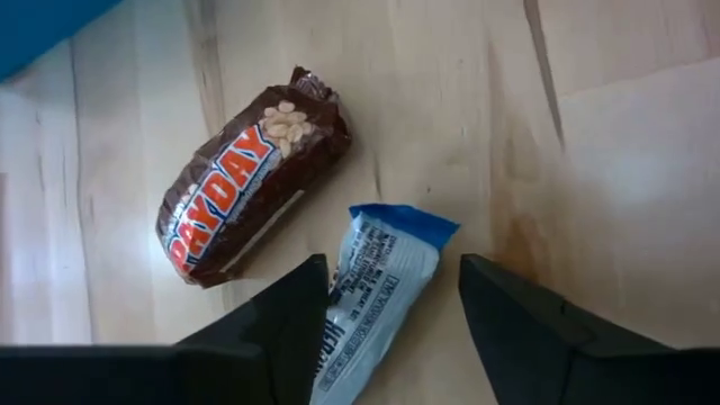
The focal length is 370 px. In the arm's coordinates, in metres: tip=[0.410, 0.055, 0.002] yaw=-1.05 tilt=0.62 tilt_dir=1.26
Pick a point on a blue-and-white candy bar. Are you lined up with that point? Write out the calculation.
Blue-and-white candy bar: at (377, 295)
Going straight down, the gripper lands at: (396, 269)
Offset right in the image ~ -0.001 m
Offset up in the image ~ -0.006 m
Image right, in the arm's axes = (cos(yaw), sin(yaw)) = (cos(-1.05), sin(-1.05)) = (0.498, -0.867)
Image up, in the arm's axes = (-sin(yaw), cos(yaw)) = (0.867, 0.498)
Move = offset right * image right + offset up * image up = -0.001 * (0.498, -0.867) + (-0.006) * (0.867, 0.498) = (-0.006, -0.002) m
New position = tip + move = (0.410, 0.055) + (-0.006, -0.002) = (0.404, 0.053) m
Distance to move = sqrt((-0.006)**2 + (-0.002)**2) = 0.006 m
Lined up (within 0.02 m)? 0.006 < 0.02, so yes
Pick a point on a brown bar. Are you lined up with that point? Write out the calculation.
Brown bar: at (249, 186)
Going straight down, the gripper lands at: (396, 269)
Offset right in the image ~ -0.042 m
Offset up in the image ~ 0.026 m
Image right, in the arm's axes = (cos(yaw), sin(yaw)) = (cos(-1.05), sin(-1.05)) = (0.498, -0.867)
Image up, in the arm's axes = (-sin(yaw), cos(yaw)) = (0.867, 0.498)
Move = offset right * image right + offset up * image up = -0.042 * (0.498, -0.867) + 0.026 * (0.867, 0.498) = (0.002, 0.049) m
New position = tip + move = (0.410, 0.055) + (0.002, 0.049) = (0.412, 0.104) m
Distance to move = sqrt(0.002**2 + 0.049**2) = 0.049 m
Lined up (within 0.02 m)? 0.049 >= 0.02, so no
